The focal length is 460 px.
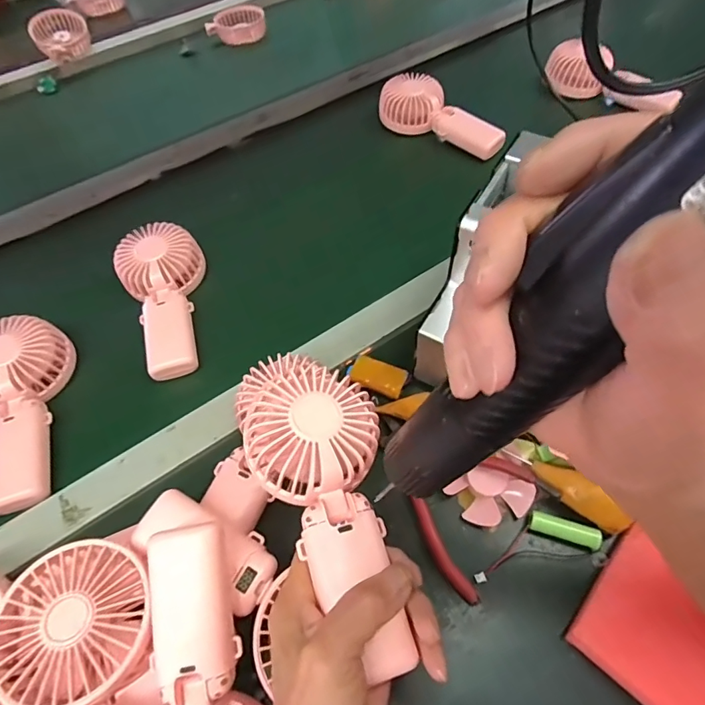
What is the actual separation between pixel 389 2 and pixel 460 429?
103.3 centimetres

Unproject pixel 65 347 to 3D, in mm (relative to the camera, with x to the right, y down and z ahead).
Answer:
(-279, -5, 453)

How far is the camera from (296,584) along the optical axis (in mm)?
263

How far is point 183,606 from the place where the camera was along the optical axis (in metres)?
0.274

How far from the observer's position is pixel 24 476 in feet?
1.265

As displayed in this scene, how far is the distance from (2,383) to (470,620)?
43.5cm

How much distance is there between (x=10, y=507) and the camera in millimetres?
376

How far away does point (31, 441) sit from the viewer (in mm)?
400

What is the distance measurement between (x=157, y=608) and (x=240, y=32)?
2.937ft

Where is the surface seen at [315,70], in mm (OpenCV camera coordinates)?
(-77, -596, 970)

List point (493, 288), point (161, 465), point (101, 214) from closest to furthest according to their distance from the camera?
point (493, 288) < point (161, 465) < point (101, 214)

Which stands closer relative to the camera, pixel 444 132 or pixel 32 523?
pixel 32 523

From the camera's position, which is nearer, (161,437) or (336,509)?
(336,509)

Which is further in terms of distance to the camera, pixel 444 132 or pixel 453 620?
pixel 444 132

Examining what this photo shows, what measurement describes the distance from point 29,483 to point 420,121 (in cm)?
59.3

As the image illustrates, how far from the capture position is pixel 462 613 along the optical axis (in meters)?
0.346

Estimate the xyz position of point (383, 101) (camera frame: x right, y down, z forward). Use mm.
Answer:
(42, -341, 624)

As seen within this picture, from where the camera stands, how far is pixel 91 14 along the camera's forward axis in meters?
0.860

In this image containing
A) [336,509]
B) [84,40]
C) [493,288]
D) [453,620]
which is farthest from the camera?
[84,40]

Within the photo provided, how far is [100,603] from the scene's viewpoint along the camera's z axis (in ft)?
0.917

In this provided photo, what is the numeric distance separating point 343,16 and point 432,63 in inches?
11.87

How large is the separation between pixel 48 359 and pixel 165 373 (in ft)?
0.350

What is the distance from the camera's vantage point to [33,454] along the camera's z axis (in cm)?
39.5
